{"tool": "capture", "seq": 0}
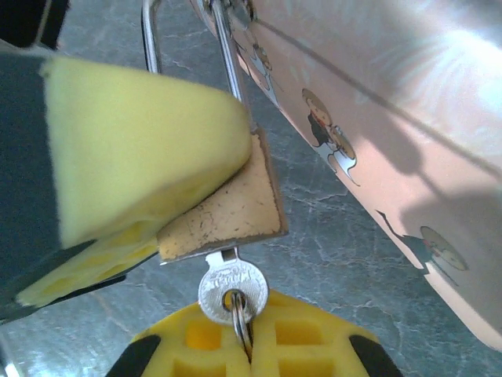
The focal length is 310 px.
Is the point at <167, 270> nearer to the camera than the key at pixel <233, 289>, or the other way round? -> key at pixel <233, 289>
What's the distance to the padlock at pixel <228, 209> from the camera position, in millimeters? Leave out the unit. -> 66
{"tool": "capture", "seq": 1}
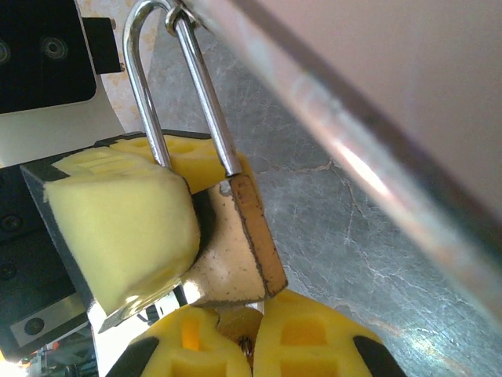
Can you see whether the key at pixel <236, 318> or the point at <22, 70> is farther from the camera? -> point at <22, 70>
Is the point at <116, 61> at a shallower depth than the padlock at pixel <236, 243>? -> No
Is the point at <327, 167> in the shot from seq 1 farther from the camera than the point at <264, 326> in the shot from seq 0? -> Yes
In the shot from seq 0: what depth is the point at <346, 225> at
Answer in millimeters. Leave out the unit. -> 165
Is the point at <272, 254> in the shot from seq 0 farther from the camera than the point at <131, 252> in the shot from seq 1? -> Yes
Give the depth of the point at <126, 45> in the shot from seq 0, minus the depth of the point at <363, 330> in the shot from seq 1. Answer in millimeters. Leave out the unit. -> 222
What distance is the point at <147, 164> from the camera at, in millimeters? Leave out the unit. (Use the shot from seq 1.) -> 75
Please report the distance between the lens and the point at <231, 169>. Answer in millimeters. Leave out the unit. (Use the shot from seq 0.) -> 61
